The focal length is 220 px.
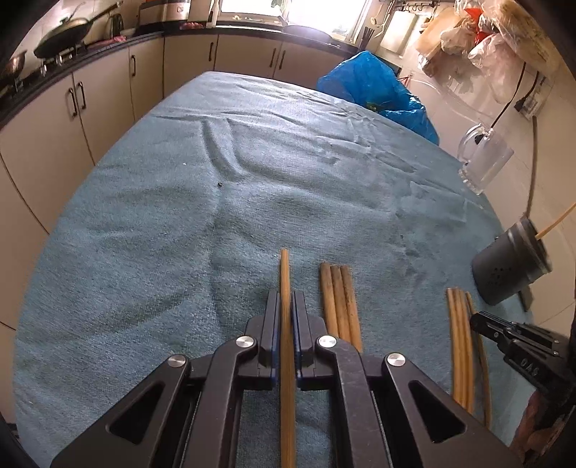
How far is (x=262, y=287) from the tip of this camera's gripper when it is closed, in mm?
16

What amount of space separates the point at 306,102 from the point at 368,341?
1.179ft

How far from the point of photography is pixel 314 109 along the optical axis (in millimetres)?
309

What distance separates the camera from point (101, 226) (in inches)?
4.68

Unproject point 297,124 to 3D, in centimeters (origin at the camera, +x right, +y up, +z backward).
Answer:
(1.5, 15.2, -26.1)

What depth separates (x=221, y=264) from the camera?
0.13 m

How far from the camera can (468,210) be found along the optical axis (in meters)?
0.29

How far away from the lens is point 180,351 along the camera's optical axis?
0.320 feet

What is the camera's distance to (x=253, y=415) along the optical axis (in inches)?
3.49

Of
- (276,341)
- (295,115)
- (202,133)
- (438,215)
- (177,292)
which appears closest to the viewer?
(276,341)

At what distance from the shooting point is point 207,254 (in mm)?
133

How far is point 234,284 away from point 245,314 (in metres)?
0.02

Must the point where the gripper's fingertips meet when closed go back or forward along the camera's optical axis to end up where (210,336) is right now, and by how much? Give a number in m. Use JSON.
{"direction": "back", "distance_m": 0.023}

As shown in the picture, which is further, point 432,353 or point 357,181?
point 357,181

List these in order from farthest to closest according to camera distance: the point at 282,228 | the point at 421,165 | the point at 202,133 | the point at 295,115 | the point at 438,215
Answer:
the point at 421,165 > the point at 295,115 > the point at 438,215 > the point at 202,133 > the point at 282,228

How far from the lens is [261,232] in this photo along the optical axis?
15.3 centimetres

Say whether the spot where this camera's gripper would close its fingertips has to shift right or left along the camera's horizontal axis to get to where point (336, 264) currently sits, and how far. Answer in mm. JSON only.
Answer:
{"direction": "right", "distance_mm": 36}

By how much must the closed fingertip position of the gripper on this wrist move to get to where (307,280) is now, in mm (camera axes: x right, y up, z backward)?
(14, 9, -11)

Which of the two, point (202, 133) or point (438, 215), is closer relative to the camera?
point (202, 133)

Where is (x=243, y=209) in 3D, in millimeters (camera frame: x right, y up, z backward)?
(-31, 23, -160)

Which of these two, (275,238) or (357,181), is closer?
(275,238)

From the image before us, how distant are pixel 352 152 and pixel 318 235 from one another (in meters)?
0.15

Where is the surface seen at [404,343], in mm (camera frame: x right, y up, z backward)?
(87, -75, -133)

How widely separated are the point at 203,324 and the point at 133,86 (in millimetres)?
1292

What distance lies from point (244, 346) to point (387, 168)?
0.27 m

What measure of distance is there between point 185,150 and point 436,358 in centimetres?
28.7

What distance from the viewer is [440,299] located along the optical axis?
0.16m
